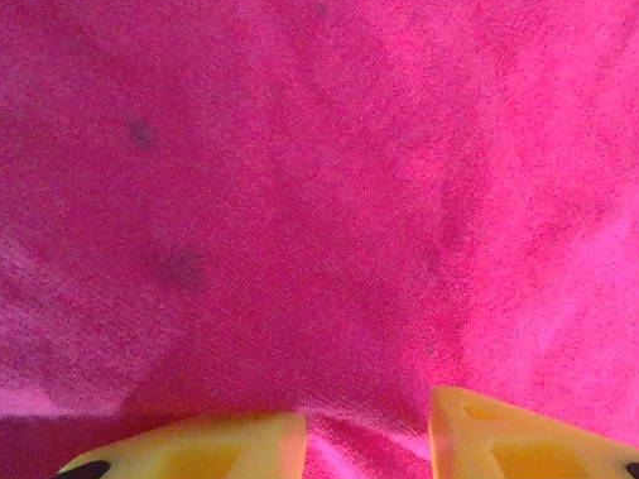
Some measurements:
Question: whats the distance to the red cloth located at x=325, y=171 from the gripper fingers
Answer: 4.6 centimeters.

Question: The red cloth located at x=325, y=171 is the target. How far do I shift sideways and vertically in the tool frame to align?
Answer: Left: 0.7 centimeters, then up: 4.4 centimeters.

